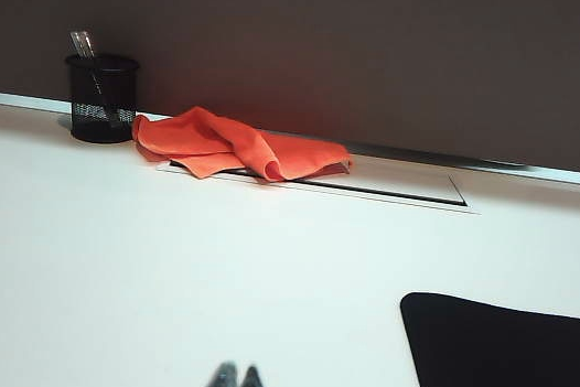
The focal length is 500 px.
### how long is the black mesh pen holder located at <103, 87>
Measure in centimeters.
11.9

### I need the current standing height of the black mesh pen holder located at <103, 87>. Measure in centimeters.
9.7

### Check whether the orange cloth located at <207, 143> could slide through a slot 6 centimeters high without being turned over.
Yes

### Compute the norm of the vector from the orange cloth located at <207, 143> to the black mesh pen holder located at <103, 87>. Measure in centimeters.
14.9

